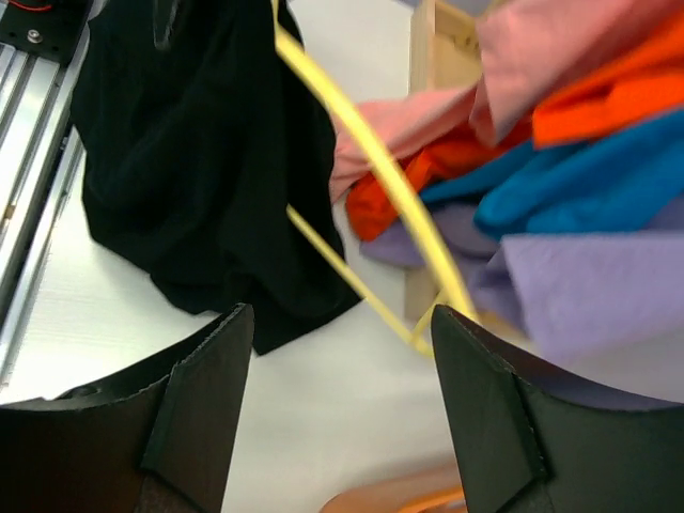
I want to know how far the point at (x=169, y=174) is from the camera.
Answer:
13 inches
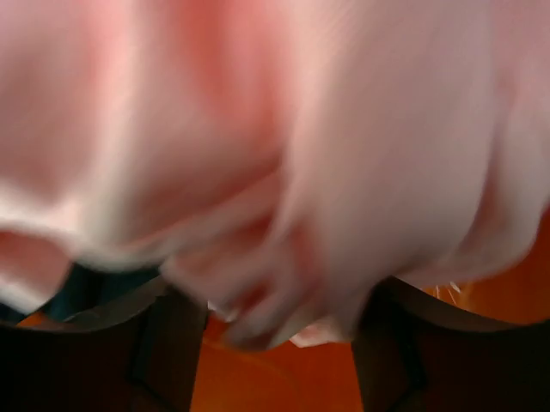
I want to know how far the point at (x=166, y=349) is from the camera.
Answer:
4 inches
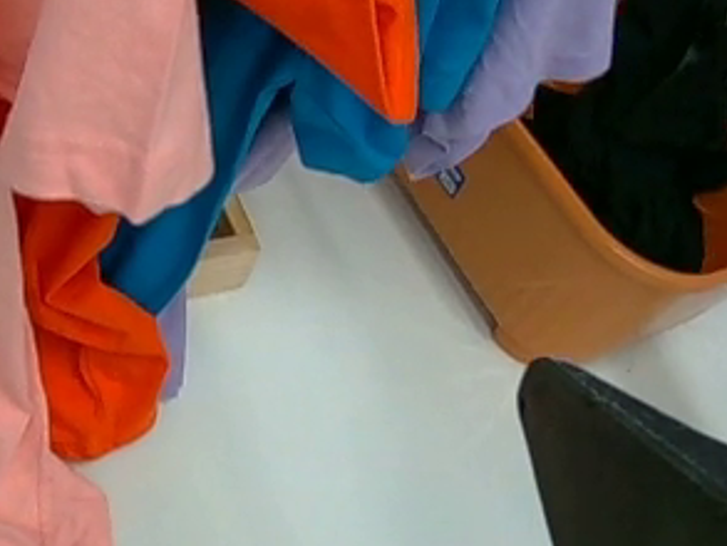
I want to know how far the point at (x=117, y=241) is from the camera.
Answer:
21 inches
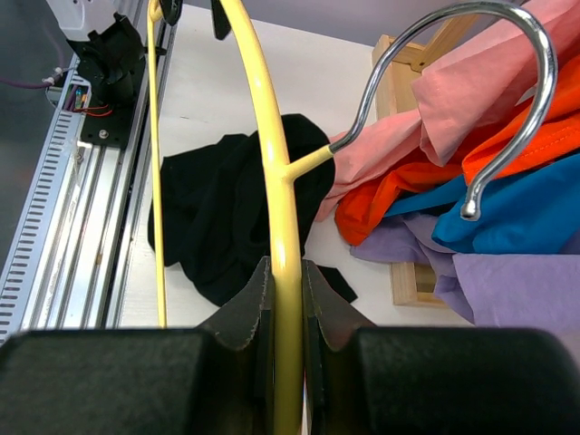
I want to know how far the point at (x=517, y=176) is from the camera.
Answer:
12 inches
